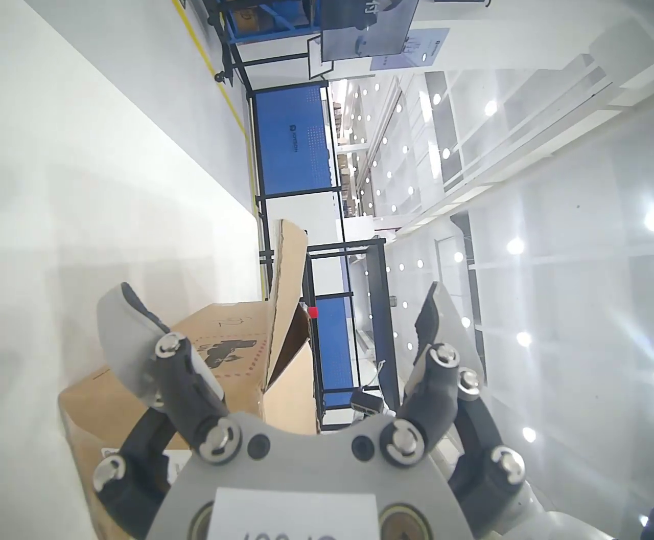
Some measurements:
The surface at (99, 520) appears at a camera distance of 6.9 in.
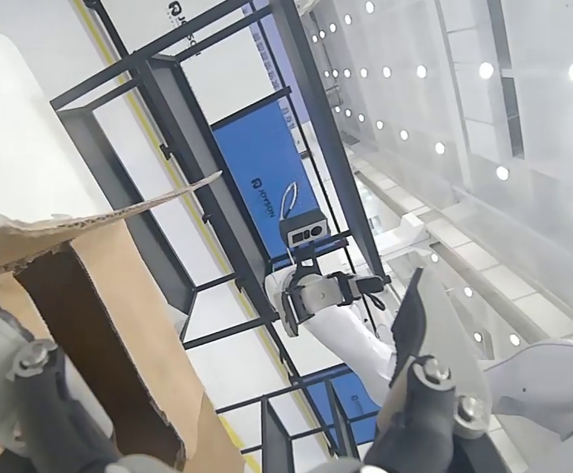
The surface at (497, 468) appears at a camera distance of 3.0 in.
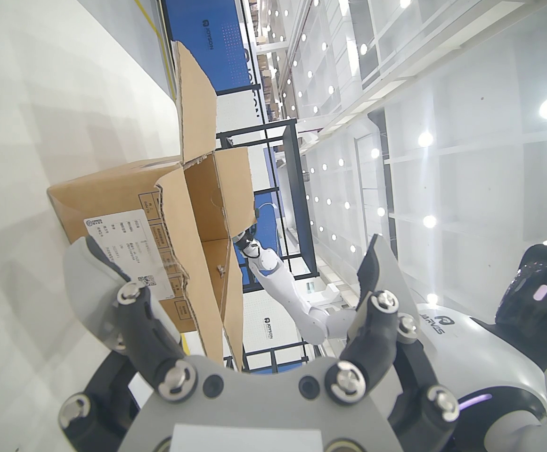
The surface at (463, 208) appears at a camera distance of 155.8 in.
